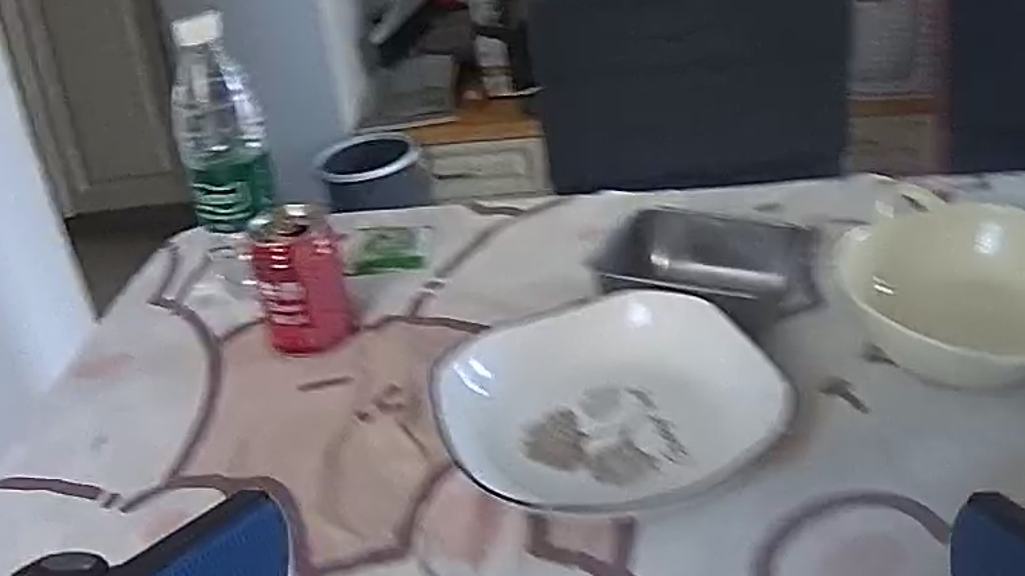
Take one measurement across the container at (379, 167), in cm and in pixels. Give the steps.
Real size ~ 26.1 cm
Edges: (317, 175), (427, 166)
Apparent size = sqrt((427 - 317)**2 + (175 - 166)**2) = 110 px
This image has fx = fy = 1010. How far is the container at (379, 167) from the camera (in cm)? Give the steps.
Distance from the camera = focal length * real size / apparent size = 1010 * 26.1 / 110 = 239.6 cm
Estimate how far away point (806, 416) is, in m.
0.586
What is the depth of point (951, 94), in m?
1.261
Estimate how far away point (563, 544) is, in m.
0.513
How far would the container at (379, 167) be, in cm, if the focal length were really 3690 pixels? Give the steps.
Distance from the camera = focal length * real size / apparent size = 3690 * 26.1 / 110 = 875.5 cm
